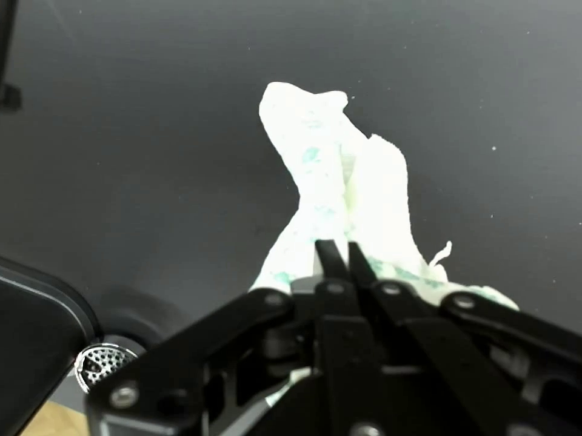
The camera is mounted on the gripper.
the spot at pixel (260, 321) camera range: 110 millimetres
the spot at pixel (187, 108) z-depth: 385 millimetres
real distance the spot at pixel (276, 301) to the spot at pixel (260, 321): 10 millimetres
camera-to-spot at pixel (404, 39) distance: 349 millimetres
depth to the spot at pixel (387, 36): 350 millimetres
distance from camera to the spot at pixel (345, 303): 121 millimetres
